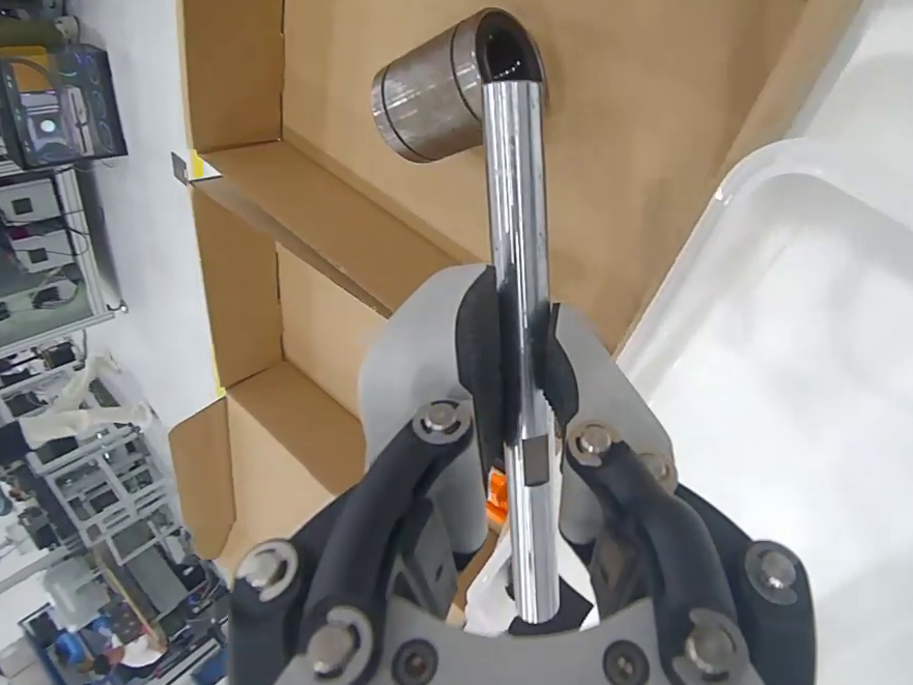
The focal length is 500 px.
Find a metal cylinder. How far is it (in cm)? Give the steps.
Pixel: (430, 92)
Edges: (382, 134), (533, 45)
Span in the image = sqrt((533 - 382)^2 + (134 - 45)^2) = 175 px
Real span: about 8.2 cm
Depth = focal length * real span / span in the image = 500 * 8.2 / 175 = 23.4 cm
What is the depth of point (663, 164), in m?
0.220
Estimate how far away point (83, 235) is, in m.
2.691
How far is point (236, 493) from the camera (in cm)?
53.3
